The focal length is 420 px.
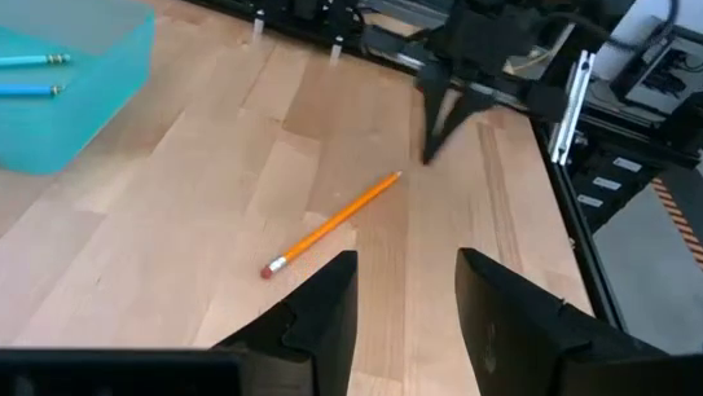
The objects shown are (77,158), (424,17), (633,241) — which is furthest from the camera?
(633,241)

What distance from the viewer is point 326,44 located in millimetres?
569

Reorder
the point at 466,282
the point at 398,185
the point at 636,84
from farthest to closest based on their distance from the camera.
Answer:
the point at 636,84, the point at 398,185, the point at 466,282

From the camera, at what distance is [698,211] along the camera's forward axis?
2.30 metres

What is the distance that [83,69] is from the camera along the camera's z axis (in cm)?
40.6

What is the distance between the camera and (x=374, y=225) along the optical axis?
37.8cm

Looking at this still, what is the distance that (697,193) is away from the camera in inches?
96.43

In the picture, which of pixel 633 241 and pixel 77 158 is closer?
pixel 77 158

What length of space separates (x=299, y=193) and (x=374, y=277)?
0.10 metres

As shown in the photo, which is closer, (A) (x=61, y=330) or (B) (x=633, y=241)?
(A) (x=61, y=330)

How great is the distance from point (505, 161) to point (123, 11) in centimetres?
44.3

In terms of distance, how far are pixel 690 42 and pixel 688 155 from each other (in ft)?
9.99

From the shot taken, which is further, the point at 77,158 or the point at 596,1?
the point at 77,158

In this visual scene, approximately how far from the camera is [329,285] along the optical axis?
8.4cm

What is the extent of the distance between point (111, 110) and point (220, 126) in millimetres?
92

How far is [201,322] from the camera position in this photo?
274mm

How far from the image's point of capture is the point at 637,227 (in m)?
2.02

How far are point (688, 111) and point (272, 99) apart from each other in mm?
617

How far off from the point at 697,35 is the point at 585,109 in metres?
3.25

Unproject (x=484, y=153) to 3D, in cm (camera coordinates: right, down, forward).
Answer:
(16.6, -5.5, 51.6)

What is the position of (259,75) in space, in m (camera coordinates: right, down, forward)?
(-0.106, -0.141, 0.486)

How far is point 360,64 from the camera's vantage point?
576 mm

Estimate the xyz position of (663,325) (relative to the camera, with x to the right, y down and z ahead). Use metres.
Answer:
(1.227, 0.502, 1.591)
